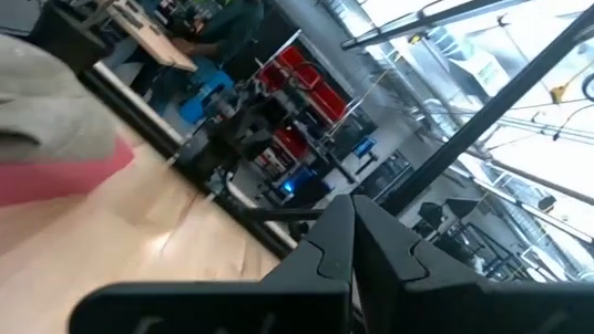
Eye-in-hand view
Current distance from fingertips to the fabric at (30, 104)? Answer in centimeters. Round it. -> About 35 cm.
